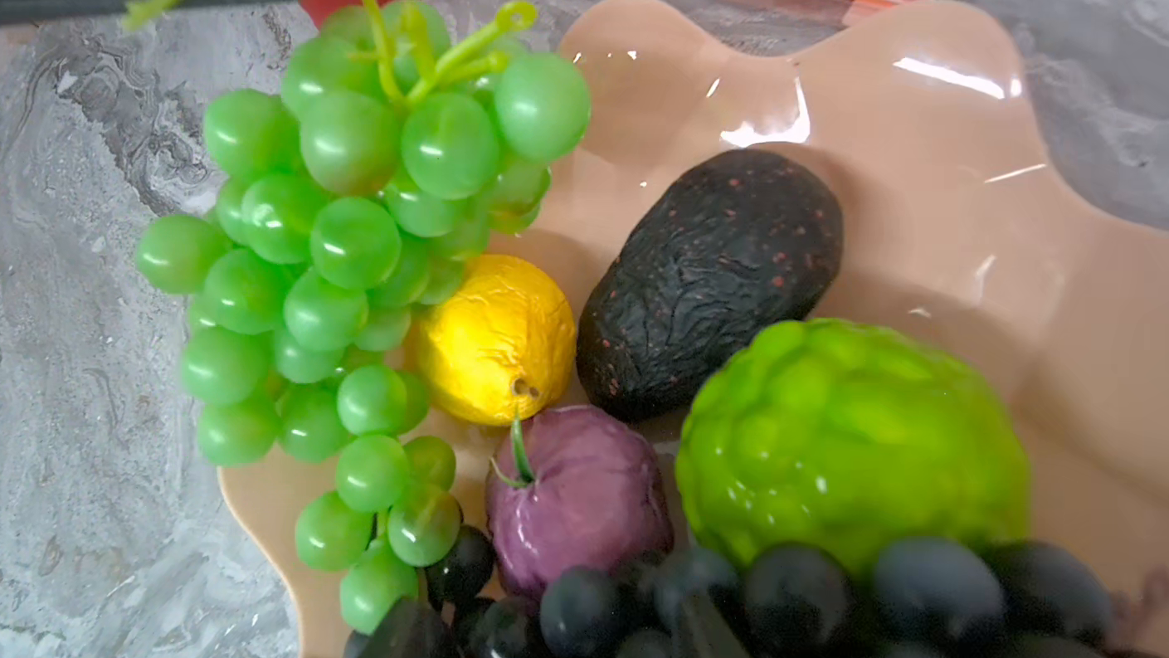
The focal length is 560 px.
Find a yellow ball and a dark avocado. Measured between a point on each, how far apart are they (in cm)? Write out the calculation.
Yellow ball: pixel (498, 338), depth ≈ 14.5 cm
Dark avocado: pixel (713, 284), depth ≈ 14.1 cm
Gap across the image ≈ 5.6 cm
Depth gap = 14.5 - 14.1 = 0.4 cm
Distance = √(gap across the image² + depth gap²) = √(5.6² + 0.4²) = 5.6 cm
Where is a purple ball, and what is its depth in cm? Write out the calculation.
Location: (576, 491)
Edge pixels: (489, 518), (659, 465)
Apparent size = √((659 - 489)² + (518 - 465)²) = 178 px
Actual size ≈ 4.5 cm
Distance = focal length · actual size / apparent size = 560 · 4.5 / 178 = 14.2 cm
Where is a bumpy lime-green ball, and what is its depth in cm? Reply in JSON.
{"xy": [849, 440], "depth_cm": 10.5}
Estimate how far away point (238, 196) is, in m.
0.113
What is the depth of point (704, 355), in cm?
14.4
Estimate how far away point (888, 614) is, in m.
0.091
